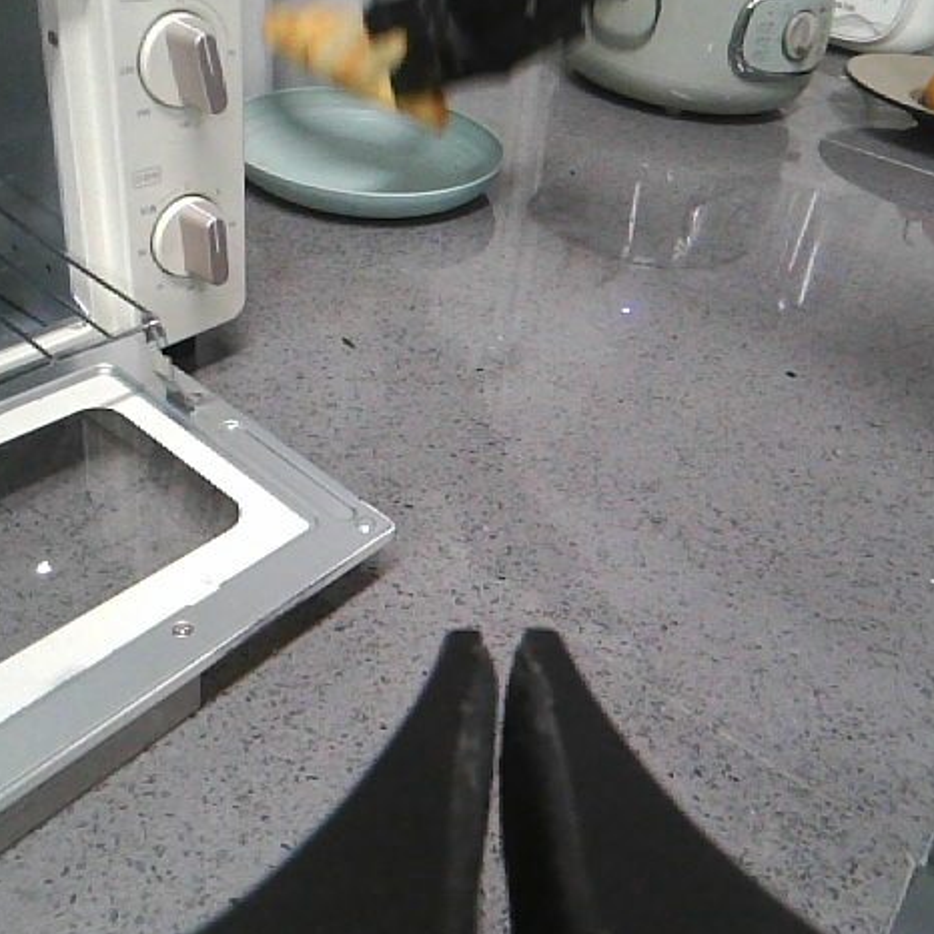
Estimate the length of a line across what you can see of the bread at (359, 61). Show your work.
True size ≈ 3.5 cm
Endpoints: (346, 89), (374, 34)
Apparent size = √((374 - 346)² + (89 - 34)²) = 62 px
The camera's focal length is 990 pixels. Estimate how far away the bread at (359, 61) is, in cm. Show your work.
Distance from the camera = focal length × true size / apparent size = 990 × 3.5 / 62 = 55.9 cm
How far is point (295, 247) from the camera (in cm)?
60.1
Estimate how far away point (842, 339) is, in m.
0.584
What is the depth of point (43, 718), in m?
0.278
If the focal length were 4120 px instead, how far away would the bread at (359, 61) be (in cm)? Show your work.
Distance from the camera = focal length × true size / apparent size = 4120 × 3.5 / 62 = 232.6 cm
